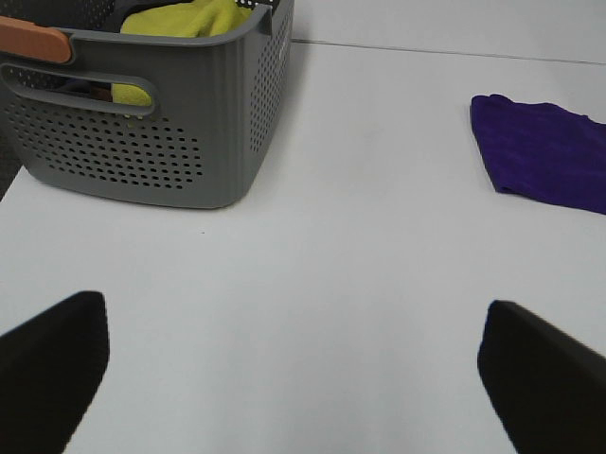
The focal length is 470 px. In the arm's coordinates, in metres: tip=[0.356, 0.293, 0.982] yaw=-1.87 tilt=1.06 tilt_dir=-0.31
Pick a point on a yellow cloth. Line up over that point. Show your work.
Yellow cloth: at (189, 18)
Where the gripper would land: below the picture
Error right in the picture ~ -0.109 m
Error up in the picture ~ 0.406 m
Picture right, in the arm's axes = (cos(yaw), sin(yaw)) = (cos(-1.87), sin(-1.87)) = (-0.295, -0.956)
Picture up, in the arm's axes = (-sin(yaw), cos(yaw)) = (0.956, -0.295)
Move = error right * picture right + error up * picture up = -0.109 * (-0.295, -0.956) + 0.406 * (0.956, -0.295) = (0.420, -0.016) m
Target = tip + move = (0.356, 0.293) + (0.420, -0.016) = (0.776, 0.277) m
Length of the move = sqrt(0.420**2 + (-0.016)**2) = 0.420 m
Lined up before moving (within 0.02 m)? 0.420 >= 0.02, so no
